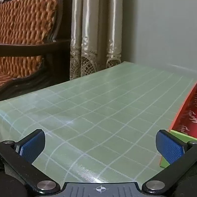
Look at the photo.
**Question:** how far away is the green gridded table at x=101, y=104 from the camera in this shot
Answer in centimetres.
**Answer:** about 37.2 centimeters

**Question:** i need the depth for the spot at pixel x=58, y=56
Answer in centimetres.
**Answer:** about 77.9 centimeters

**Question:** For the spot at pixel x=106, y=83 and the spot at pixel x=56, y=125, how much farther from the camera is the first? Answer in centimetres.
**Answer:** about 18.9 centimeters

**Question:** what is distance of the spot at pixel x=126, y=13 to the camera
Answer in centimetres.
**Answer:** about 71.4 centimeters

**Question:** I need to know if the wooden bench at x=9, y=54 is closer than 27 centimeters to the camera. (yes/no)
**Answer:** no

**Question:** At what distance from the camera does the spot at pixel x=21, y=14 appear? Answer in centimetres.
**Answer:** about 96.5 centimeters

**Question:** In terms of depth, which comes first from the camera: the spot at pixel x=44, y=46 or the spot at pixel x=8, y=8?
**Answer:** the spot at pixel x=44, y=46

